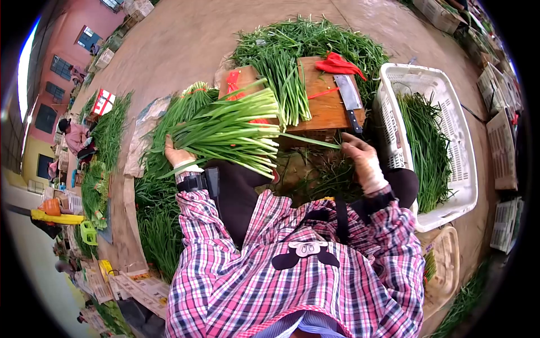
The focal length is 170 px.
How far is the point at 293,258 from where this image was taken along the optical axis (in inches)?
10.48

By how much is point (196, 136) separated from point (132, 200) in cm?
89.8

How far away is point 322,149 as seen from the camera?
33.94 inches

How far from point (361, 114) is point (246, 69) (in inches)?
21.38

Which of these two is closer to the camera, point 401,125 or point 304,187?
point 401,125

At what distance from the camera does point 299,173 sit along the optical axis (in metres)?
0.87

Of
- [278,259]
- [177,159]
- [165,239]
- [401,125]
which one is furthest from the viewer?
[165,239]

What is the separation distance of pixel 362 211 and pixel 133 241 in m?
1.68

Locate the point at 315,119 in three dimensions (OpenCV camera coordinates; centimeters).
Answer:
(17.9, -14.3, 59.7)

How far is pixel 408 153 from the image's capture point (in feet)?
1.42

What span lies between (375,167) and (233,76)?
683 mm

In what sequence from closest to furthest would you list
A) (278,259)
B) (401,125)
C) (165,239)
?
(278,259)
(401,125)
(165,239)

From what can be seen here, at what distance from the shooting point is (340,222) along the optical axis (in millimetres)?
408

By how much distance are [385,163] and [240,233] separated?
2.311ft

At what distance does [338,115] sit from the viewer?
0.58 meters

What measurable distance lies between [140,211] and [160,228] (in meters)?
0.32

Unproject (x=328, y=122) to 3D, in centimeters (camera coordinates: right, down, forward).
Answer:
(22.7, -13.2, 58.4)

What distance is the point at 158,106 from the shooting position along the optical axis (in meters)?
1.14

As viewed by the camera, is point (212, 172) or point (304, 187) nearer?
point (212, 172)

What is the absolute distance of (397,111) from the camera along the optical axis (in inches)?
18.26

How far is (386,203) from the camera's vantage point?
291 millimetres

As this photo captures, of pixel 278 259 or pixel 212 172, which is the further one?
pixel 212 172

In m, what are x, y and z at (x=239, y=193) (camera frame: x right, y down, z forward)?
(-0.081, 0.104, 0.522)
